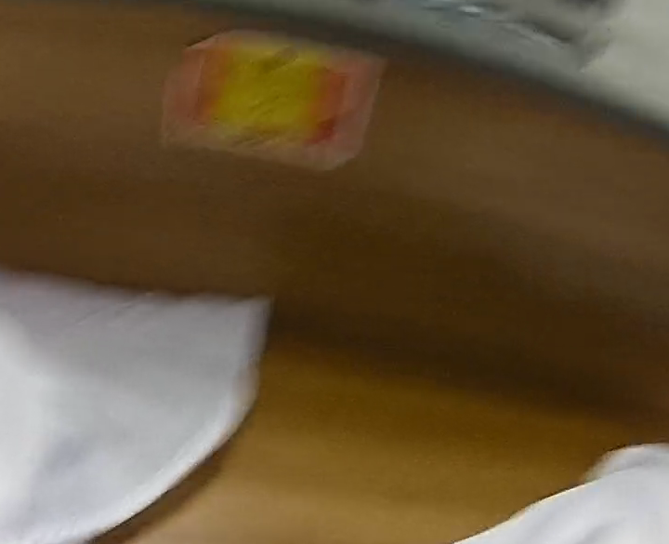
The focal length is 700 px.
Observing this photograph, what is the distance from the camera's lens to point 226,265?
0.275 meters

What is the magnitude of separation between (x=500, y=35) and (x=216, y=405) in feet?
0.543

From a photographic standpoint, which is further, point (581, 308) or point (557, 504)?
point (581, 308)

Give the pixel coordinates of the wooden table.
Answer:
[422,437]

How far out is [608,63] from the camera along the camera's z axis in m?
0.240

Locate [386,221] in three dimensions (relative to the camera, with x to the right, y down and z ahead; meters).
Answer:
(0.020, -0.019, 0.264)

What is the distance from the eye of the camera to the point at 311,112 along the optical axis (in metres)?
0.243

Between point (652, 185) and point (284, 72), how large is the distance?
143 mm

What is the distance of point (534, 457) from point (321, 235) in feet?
0.402

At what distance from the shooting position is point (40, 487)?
187 mm

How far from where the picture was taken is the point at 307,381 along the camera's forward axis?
10.71 inches

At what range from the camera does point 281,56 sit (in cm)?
23.3

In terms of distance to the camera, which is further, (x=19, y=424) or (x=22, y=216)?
(x=22, y=216)

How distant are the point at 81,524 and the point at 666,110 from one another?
0.252 meters

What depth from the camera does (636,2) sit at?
228 millimetres

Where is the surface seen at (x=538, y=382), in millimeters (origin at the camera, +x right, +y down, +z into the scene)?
(92, 48, 302)

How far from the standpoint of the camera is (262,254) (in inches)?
10.72
